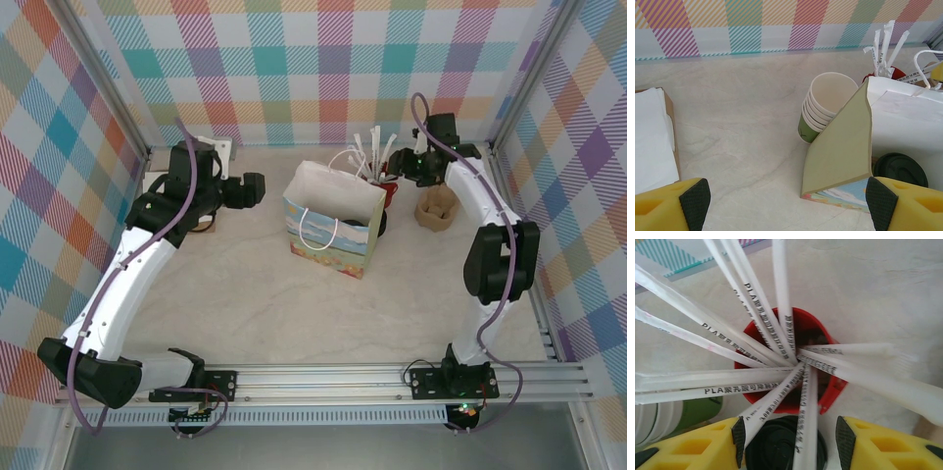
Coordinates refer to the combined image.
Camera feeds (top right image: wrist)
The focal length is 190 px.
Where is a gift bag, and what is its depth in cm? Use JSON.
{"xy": [840, 144], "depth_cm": 24.1}
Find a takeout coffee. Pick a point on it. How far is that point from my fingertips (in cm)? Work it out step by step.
Where the fingertips would meet: at (788, 187), depth ≈ 9.3 cm
Takeout coffee: at (899, 168), depth ≈ 31.9 cm
Ahead = object depth - fingertip depth = 31.9 - 9.3 = 22.6 cm
Right of the fingertips ≈ 19.1 cm
Down from the fingertips ≈ 5.4 cm
Distance = sqrt(ahead^2 + right^2 + down^2) = sqrt(22.6^2 + 19.1^2 + 5.4^2) = 30.1 cm
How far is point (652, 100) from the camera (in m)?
0.372
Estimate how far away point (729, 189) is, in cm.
37.7
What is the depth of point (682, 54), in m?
0.522
